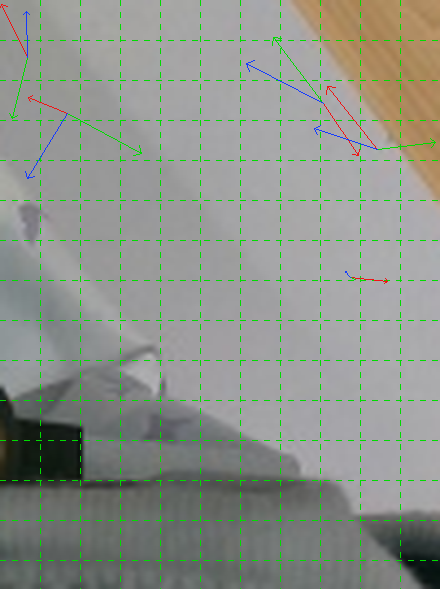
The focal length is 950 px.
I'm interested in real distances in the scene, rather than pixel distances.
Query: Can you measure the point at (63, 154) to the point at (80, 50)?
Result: 43 millimeters
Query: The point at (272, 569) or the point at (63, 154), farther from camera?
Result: the point at (63, 154)
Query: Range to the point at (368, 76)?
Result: 467 millimeters
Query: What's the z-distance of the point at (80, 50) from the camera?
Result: 392 millimeters
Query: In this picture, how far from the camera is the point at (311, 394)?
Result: 392 millimeters
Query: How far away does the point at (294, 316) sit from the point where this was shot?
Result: 398 millimeters
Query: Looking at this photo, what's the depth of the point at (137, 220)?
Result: 383 millimeters
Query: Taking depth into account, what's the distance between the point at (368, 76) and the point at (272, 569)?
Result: 421 millimeters
